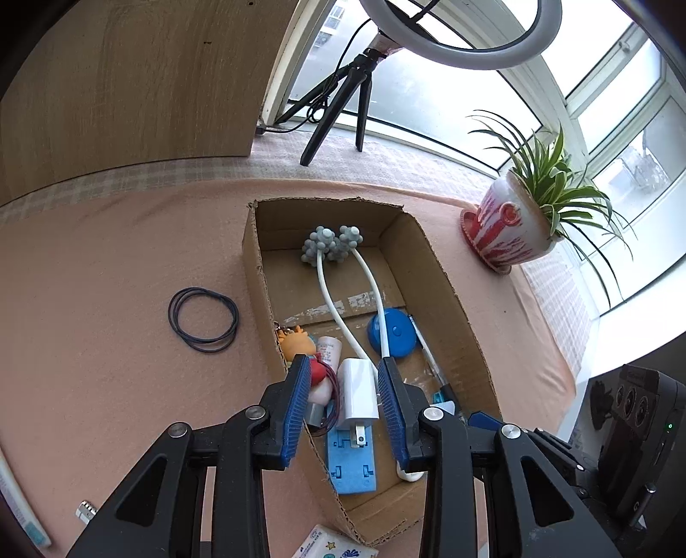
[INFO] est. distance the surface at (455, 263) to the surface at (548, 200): 19.9 cm.
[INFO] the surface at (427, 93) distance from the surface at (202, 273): 58.9 cm.
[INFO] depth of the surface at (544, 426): 31.1 cm.
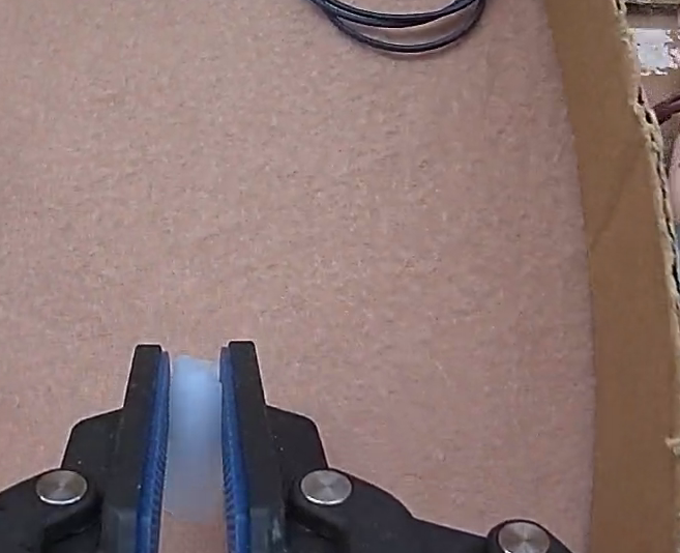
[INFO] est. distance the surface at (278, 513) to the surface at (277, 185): 9.9 cm.
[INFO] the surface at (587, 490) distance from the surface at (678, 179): 7.1 cm.
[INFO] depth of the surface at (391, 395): 14.7 cm.
